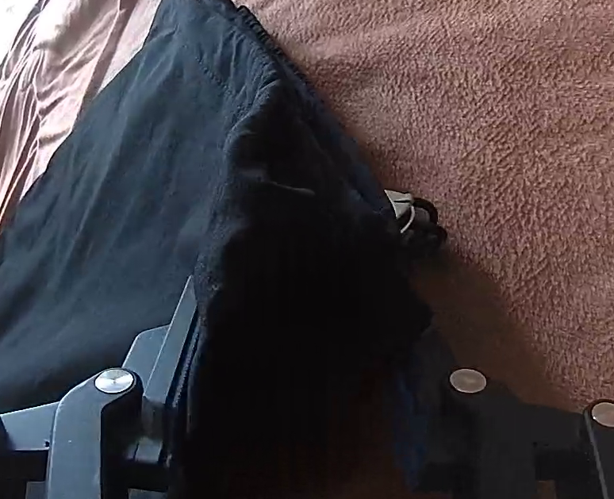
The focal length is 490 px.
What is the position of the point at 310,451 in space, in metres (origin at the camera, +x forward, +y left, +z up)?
(0.127, -0.001, -0.055)

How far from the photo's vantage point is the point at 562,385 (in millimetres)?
101

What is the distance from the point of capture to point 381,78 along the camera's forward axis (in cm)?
15.5

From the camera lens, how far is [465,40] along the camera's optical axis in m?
0.140

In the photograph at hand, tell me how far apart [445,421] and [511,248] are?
2.12 inches

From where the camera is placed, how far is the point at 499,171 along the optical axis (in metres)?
0.123

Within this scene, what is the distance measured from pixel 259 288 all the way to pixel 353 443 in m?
0.057

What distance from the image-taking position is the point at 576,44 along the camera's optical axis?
0.117 metres

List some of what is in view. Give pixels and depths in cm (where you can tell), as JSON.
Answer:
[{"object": "blanket", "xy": [612, 27], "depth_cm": 11.0}, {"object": "pants", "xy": [105, 201]}, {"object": "white-tipped cord", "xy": [410, 213]}]

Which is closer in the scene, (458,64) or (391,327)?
(391,327)

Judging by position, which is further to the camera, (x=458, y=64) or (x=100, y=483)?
(x=458, y=64)

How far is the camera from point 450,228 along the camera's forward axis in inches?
5.05

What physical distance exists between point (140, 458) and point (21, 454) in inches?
0.81

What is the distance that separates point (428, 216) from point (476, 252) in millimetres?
15

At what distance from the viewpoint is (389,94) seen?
0.498 ft

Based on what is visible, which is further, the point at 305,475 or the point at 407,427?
the point at 305,475

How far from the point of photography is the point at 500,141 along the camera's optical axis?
0.125 metres

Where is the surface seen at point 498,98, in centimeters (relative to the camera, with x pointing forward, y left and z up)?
(12.8, -5.4, 4.1)
